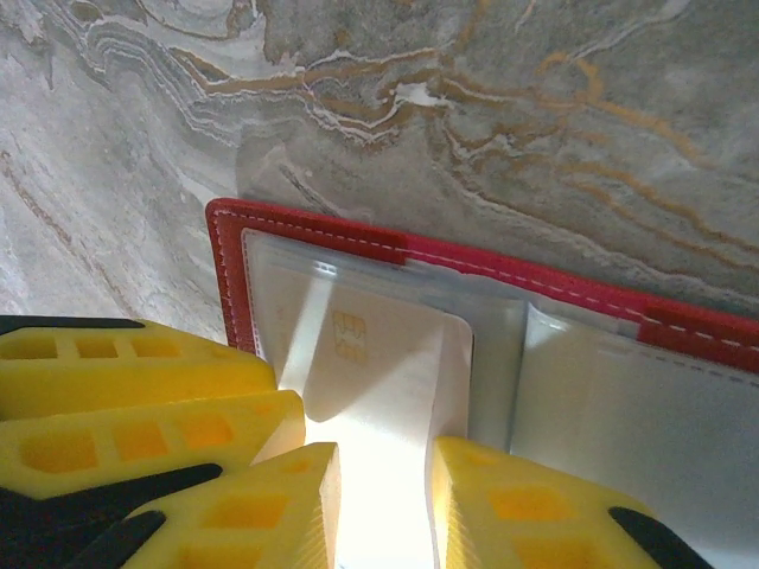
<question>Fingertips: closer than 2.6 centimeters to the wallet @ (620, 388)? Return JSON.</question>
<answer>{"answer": false}</answer>
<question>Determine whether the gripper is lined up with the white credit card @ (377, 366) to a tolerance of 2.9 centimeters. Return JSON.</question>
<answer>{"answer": true}</answer>
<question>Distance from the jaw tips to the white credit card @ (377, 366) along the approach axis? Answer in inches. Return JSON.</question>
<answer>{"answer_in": 0.5}</answer>
